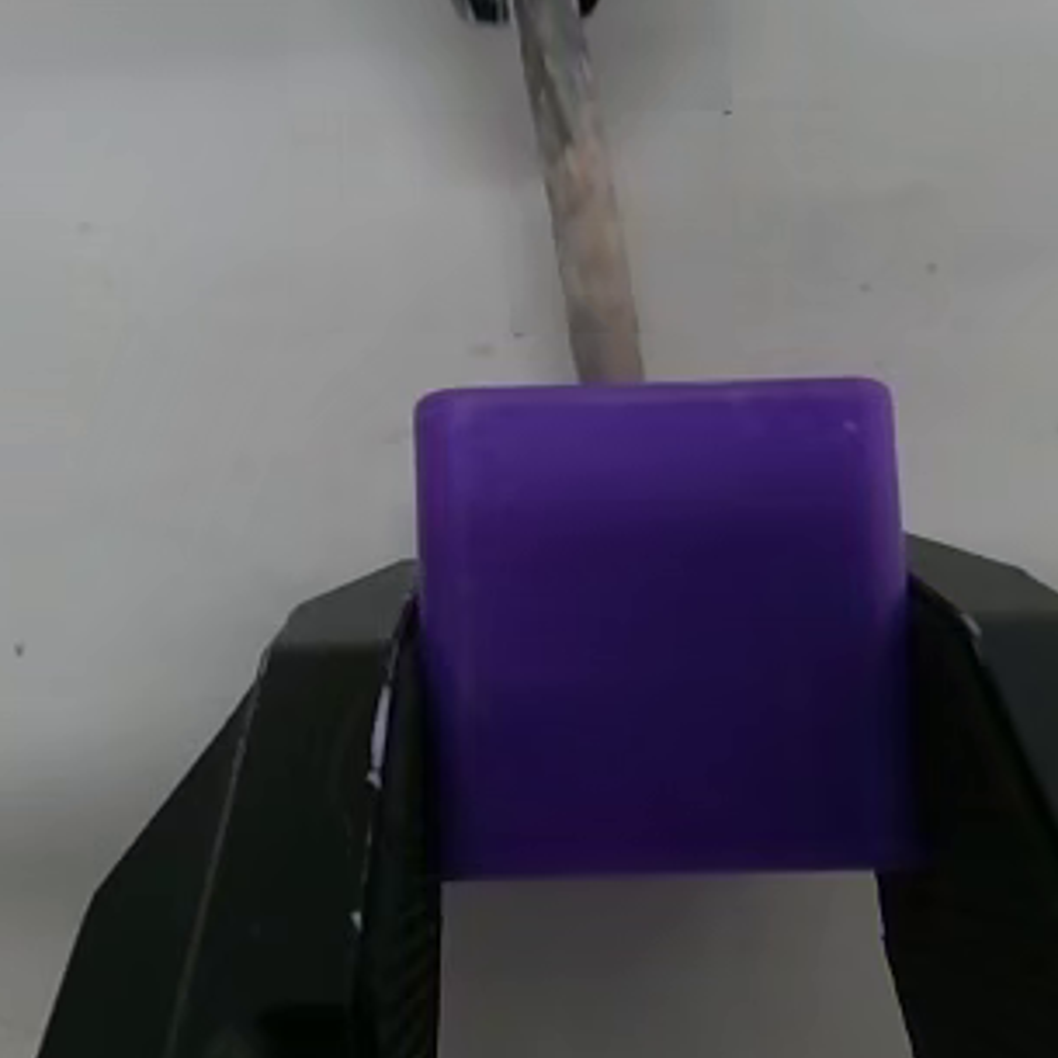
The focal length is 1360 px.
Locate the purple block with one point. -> column 660, row 619
